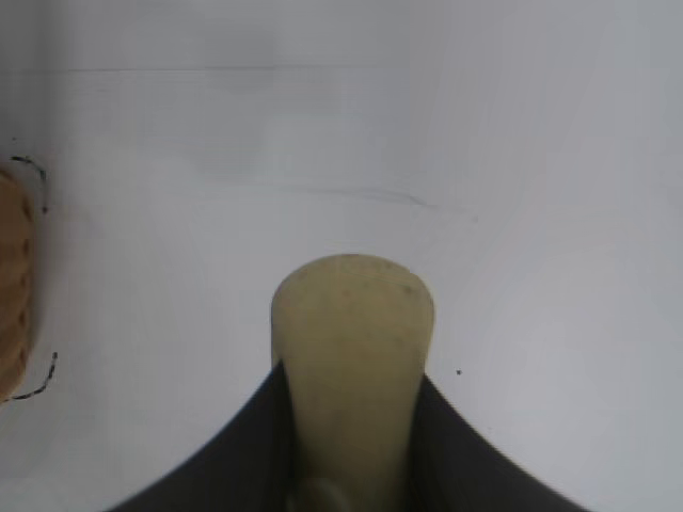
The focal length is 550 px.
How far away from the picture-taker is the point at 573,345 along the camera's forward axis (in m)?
0.315

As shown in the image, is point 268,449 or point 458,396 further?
point 458,396

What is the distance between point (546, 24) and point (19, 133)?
0.302 meters

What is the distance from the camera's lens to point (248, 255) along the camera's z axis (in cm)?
31.7

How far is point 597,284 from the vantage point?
311 millimetres

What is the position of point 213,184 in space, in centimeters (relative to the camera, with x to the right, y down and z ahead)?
(-7.5, -3.5, 31.5)

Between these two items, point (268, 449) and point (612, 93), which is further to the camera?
point (612, 93)

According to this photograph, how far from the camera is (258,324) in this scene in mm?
320

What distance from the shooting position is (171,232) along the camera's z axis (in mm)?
317

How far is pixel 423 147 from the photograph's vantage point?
0.309 meters

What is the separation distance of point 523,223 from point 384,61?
12.0 cm

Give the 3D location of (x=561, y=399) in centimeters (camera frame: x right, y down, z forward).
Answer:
(12.5, 8.9, 31.7)

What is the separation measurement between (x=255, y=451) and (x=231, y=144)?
25.5 cm

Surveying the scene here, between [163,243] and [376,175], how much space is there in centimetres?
12.9

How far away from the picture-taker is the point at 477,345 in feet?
1.037

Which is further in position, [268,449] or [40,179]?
[40,179]

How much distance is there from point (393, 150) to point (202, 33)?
0.125 m

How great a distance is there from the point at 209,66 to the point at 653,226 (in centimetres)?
26.4

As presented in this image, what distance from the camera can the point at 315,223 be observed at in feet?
1.030

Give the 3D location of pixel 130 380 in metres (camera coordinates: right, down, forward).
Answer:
(-0.126, 0.080, 0.325)

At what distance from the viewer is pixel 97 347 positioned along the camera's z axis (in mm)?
324
